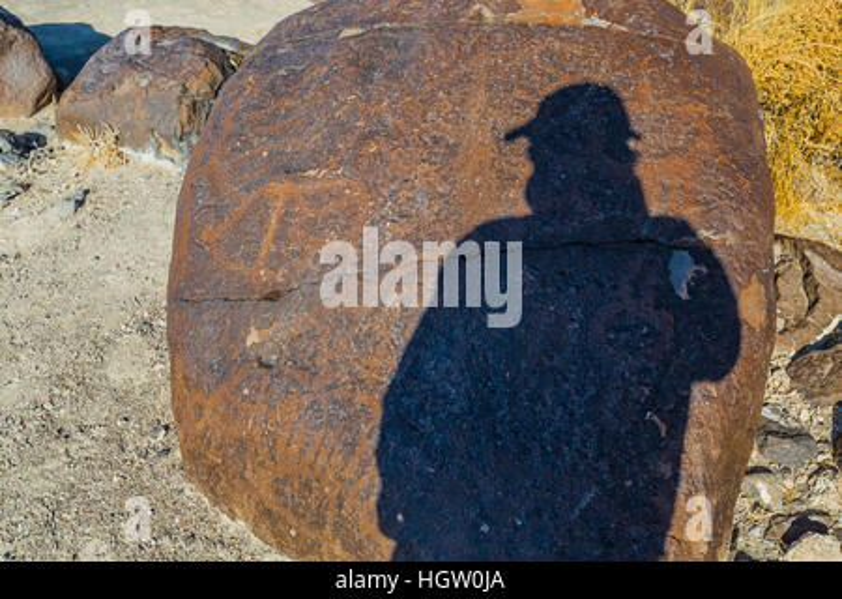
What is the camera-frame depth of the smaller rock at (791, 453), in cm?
254.1
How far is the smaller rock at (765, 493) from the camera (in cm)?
243.8
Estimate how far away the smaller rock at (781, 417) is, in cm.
267.8
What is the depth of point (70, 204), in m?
4.051
